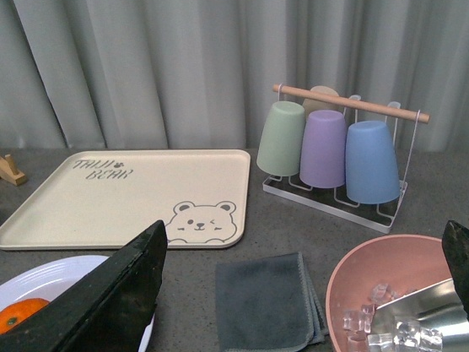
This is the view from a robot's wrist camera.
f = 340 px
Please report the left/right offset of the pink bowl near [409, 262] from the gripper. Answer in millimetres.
right: 153mm
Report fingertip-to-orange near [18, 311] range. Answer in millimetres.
385mm
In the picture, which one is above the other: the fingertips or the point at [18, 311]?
the fingertips
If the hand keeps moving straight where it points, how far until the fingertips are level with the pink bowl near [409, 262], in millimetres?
197mm
